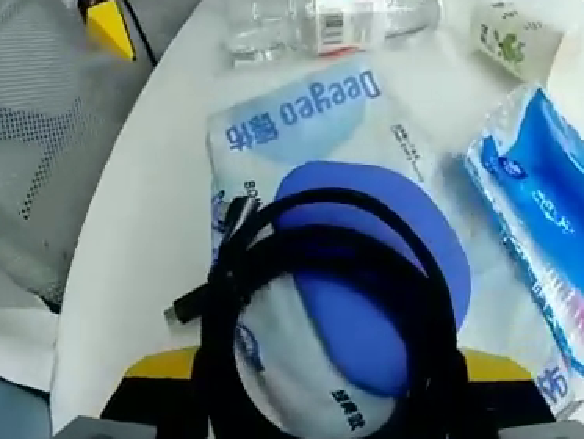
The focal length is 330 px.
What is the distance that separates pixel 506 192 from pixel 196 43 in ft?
0.865

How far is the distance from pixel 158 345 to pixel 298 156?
116 mm

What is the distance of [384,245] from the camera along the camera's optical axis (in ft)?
0.419

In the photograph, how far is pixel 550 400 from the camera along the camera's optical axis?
0.088 meters

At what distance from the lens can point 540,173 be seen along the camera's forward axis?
0.129m

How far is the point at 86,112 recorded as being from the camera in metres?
0.209

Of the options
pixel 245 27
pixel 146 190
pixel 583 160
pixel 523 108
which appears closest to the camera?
pixel 583 160

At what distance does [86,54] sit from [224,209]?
0.618 feet

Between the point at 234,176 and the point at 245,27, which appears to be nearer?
the point at 234,176

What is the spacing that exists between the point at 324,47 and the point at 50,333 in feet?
0.812

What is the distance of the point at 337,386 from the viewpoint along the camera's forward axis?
0.377 feet

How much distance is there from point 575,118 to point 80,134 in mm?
379

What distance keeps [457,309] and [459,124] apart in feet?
0.392

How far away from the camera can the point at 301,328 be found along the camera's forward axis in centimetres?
12.8

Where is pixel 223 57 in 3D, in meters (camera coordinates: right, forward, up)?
(-0.057, 0.235, 0.127)

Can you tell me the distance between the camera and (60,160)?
7.36 inches

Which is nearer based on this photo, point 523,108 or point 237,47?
point 523,108

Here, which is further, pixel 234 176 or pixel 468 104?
pixel 468 104

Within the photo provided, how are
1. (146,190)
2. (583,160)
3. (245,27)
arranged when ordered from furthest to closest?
(245,27), (146,190), (583,160)

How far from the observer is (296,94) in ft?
0.562

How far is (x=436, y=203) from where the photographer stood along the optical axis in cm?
14.5

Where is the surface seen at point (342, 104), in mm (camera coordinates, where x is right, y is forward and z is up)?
(27, 171, 62)

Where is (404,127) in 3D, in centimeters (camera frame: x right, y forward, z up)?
(5.9, 16.4, 4.9)
